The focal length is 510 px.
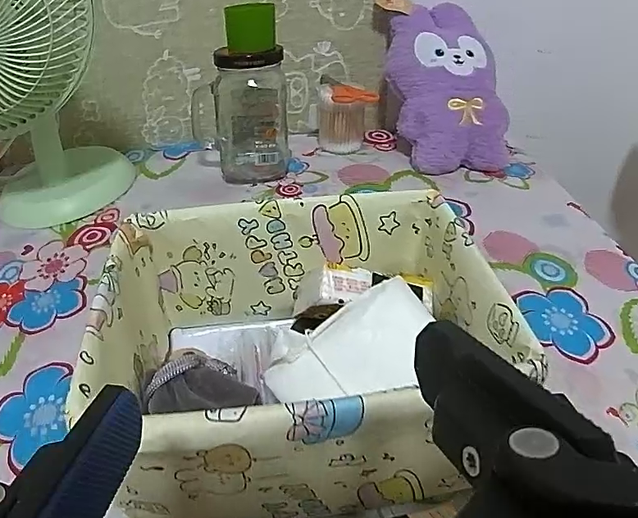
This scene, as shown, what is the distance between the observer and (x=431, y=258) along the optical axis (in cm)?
30.3

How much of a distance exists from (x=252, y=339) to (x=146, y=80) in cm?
42.6

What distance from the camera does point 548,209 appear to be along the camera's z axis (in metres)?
0.489

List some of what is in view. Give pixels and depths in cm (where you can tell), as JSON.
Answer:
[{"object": "cream cartoon-print fabric basket", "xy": [244, 466], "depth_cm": 18.5}, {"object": "grey cloth", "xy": [195, 384], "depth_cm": 23.9}, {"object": "purple plush rabbit", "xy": [449, 89], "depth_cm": 52.6}, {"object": "glass jar", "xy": [252, 114]}, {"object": "white tissue pack", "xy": [367, 335], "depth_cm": 24.1}]

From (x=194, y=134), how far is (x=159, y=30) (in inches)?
5.84

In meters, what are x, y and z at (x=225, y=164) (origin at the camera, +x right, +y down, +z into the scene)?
(-0.101, -0.101, 0.528)

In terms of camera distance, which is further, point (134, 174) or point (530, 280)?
point (134, 174)

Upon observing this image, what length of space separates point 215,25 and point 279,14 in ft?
0.263

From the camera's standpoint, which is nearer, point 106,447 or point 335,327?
point 106,447

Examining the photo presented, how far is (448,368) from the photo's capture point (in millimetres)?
93

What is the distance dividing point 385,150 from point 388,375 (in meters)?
0.423

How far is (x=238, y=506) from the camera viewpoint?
0.207 metres

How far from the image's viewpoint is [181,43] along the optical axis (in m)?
0.572

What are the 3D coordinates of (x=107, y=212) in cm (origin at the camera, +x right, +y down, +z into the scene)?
(-22.2, -4.8, 49.5)

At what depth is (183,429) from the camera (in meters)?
0.168

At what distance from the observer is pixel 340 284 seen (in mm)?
274

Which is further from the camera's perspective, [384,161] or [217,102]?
[384,161]

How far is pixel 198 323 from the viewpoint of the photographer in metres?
0.329
